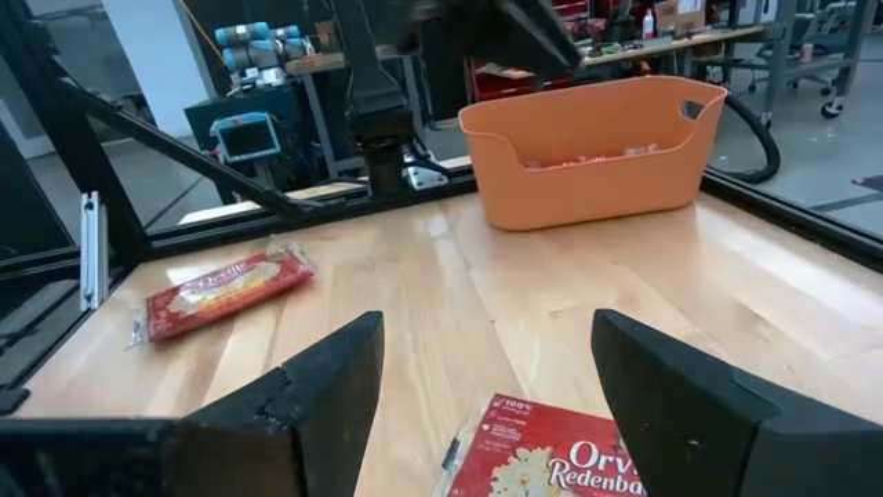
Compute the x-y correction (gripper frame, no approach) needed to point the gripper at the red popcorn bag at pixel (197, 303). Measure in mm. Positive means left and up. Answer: 253, -146
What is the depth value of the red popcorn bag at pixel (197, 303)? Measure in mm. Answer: 436
